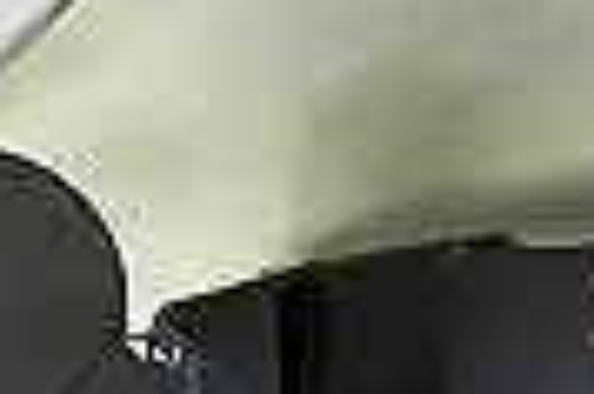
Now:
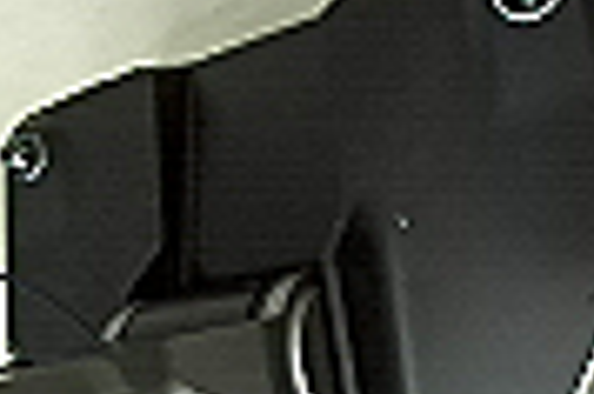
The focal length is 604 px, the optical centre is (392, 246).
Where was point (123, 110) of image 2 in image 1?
[245, 316]
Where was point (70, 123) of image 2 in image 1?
[206, 315]
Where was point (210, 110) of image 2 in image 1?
[330, 319]
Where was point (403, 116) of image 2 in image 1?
out of view
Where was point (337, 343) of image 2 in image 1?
out of view
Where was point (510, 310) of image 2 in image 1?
out of view
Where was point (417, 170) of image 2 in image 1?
out of view
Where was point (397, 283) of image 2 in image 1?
out of view
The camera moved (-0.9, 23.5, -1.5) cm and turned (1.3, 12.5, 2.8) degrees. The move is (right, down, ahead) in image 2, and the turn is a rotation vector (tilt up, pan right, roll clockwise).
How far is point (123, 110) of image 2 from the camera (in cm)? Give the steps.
Match in image 1: (245, 316)
Lens distortion: small
With the camera's turn undone = (245, 316) rotated by (-1.3, -12.5, -2.8) degrees = (99, 347)
Disparity in y = 347 - 110 = 237 px
Pixels from centre = 347 - 246 = 101 px
Depth = (focal length × move down - pixels from centre × move ahead) / disparity = (604 × 23.5 - 101 × (-1.5)) / 237 = (14194 - (-151.5)) / 237 = 14345.5 / 237 = 60.5 cm
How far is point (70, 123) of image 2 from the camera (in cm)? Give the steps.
Match in image 1: (206, 315)
Lens distortion: small
With the camera's turn undone = (206, 315) rotated by (-1.3, -12.5, -2.8) degrees = (52, 350)
Disparity in y = 350 - 123 = 227 px
Pixels from centre = 350 - 246 = 104 px
Depth = (focal length × move down - pixels from centre × move ahead) / disparity = (604 × 23.5 - 104 × (-1.5)) / 227 = (14194 - (-156)) / 227 = 14350 / 227 = 63.2 cm
